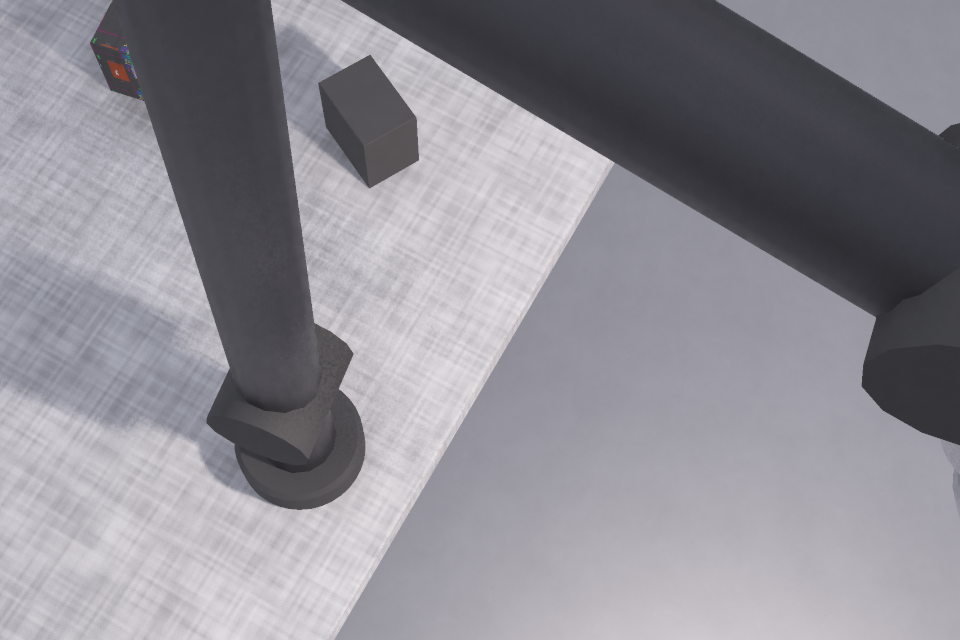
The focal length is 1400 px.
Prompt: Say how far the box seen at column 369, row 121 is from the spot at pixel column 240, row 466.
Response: 29.7 cm

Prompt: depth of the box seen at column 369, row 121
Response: 113.7 cm

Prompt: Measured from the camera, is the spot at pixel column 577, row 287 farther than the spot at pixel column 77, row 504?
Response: yes

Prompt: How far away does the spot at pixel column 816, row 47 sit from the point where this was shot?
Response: 207.5 cm

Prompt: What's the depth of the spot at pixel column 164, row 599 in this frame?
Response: 106.2 cm

